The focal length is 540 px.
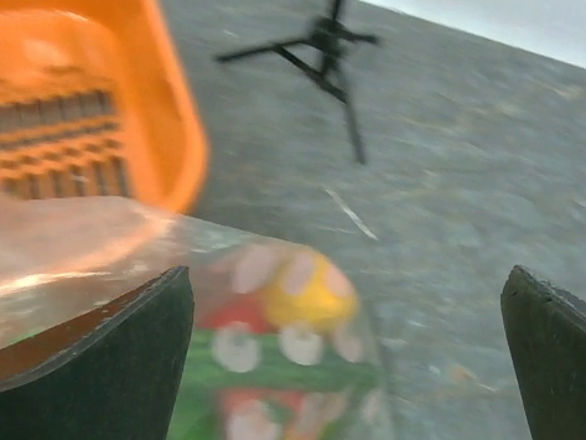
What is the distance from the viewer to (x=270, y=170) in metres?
0.498

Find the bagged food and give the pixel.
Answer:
(309, 296)

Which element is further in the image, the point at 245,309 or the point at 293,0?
the point at 293,0

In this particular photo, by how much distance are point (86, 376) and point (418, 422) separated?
1.128 feet

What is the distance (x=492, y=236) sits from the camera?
0.485 metres

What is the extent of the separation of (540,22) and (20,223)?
24.70 inches

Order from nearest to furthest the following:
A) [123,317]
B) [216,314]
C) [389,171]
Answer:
[123,317] < [216,314] < [389,171]

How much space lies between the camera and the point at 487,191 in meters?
0.513

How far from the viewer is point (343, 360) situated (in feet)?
1.036

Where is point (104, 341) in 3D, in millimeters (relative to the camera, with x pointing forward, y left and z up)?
(99, 33, -22)

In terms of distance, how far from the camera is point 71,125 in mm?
476

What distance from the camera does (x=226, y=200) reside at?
1.561 ft

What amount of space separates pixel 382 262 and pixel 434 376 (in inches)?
4.10

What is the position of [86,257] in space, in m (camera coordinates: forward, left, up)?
(0.248, 0.090, -0.016)

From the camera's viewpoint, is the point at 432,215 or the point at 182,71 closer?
the point at 432,215

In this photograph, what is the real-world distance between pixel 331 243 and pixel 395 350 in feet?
0.347

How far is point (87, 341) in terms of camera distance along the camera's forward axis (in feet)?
0.314

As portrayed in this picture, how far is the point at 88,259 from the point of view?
9.77 inches
